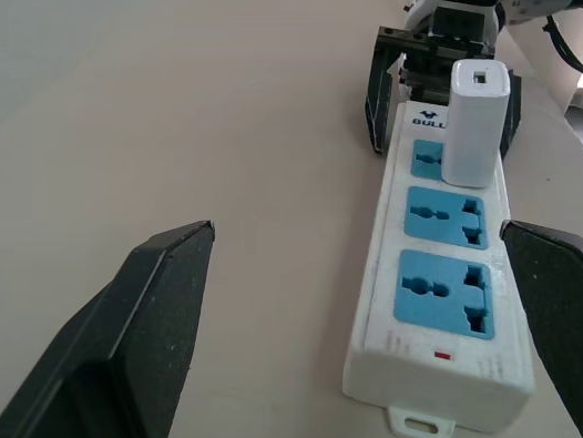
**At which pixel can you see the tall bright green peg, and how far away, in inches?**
I can't answer that: there isn't a tall bright green peg in the photo.

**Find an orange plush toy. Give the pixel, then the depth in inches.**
No orange plush toy in view, so I can't say.

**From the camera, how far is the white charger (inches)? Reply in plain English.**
The scene depth at the white charger is 6.9 inches.

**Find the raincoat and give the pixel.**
I can't spot any raincoat.

